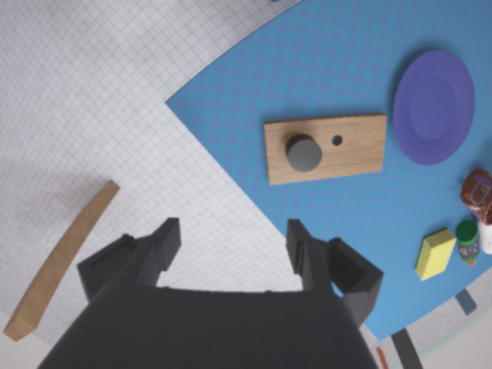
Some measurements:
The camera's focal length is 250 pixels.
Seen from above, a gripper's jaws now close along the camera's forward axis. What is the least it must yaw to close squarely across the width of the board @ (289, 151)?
7 deg
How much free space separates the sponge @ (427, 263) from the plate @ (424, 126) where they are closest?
7 inches
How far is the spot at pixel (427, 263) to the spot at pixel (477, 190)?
7 inches
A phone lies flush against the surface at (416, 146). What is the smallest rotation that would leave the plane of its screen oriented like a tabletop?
17 deg
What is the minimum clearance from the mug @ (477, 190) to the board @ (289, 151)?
8 inches
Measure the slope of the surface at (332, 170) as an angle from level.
0 deg
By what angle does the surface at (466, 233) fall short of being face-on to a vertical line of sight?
90 deg
